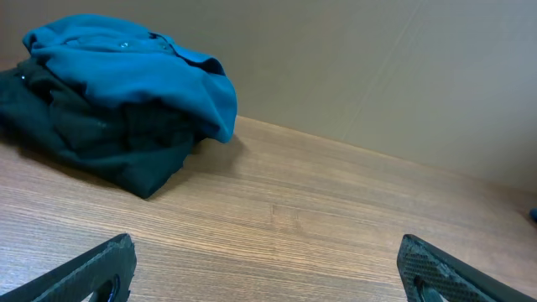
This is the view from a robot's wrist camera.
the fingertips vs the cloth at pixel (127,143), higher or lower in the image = Lower.
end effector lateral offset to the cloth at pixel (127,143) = 169 mm left.
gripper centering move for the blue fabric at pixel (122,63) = 174 mm left, then 25 mm up.
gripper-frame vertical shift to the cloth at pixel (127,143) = 62 mm down.
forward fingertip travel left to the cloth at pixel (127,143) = 225 mm.
